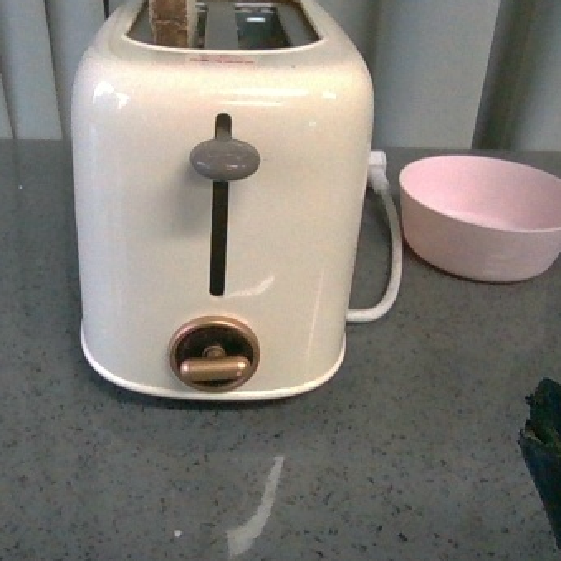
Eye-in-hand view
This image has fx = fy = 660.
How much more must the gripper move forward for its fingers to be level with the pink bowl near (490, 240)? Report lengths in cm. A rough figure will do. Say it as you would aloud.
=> Twenty-six centimetres.
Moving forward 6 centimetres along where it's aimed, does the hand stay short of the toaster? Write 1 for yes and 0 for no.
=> 1
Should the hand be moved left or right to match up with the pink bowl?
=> Right.
